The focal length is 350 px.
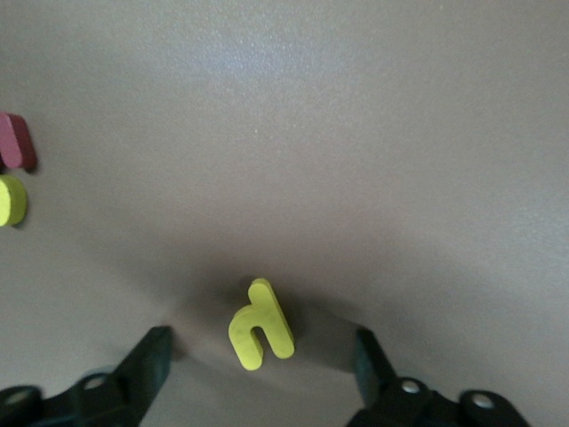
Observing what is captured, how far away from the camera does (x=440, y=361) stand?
14.7 centimetres

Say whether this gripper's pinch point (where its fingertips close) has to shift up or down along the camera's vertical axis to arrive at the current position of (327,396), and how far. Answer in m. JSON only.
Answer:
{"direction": "down", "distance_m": 0.020}

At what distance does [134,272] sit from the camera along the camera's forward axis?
0.146 metres

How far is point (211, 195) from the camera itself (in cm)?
14.1

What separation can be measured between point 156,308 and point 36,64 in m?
0.110

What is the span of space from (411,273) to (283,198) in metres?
0.061

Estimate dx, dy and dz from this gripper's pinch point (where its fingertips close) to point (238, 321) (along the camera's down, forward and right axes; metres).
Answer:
(-0.017, -0.026, -0.008)

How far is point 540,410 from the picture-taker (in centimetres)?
14.8

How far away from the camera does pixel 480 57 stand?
0.131m

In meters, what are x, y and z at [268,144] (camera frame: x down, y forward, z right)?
(-0.028, 0.137, -0.007)

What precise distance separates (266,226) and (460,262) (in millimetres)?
81

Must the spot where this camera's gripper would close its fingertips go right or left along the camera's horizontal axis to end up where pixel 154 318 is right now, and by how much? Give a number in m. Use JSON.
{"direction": "left", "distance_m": 0.046}

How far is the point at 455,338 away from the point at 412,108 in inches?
3.84

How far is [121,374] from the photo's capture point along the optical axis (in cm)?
11.5

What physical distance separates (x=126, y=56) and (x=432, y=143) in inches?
4.94

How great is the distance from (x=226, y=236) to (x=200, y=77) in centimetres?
6.4

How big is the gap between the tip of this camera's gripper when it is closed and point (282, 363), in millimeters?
18

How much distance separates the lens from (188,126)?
0.137 meters

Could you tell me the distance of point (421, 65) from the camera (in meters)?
0.132

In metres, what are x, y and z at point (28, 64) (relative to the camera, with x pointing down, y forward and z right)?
(-0.060, 0.136, -0.103)

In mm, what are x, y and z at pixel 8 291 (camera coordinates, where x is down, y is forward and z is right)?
(33, 148, -121)

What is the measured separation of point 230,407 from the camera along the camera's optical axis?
15.2 centimetres
